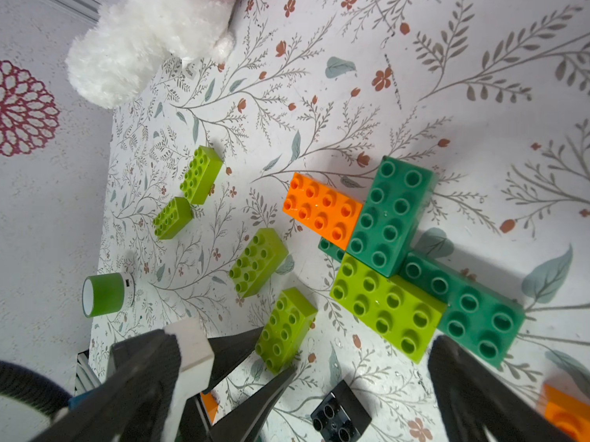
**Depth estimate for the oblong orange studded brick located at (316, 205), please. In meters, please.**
0.193

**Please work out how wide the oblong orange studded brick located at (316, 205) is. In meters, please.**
0.032

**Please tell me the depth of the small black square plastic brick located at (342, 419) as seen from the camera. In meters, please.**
0.191

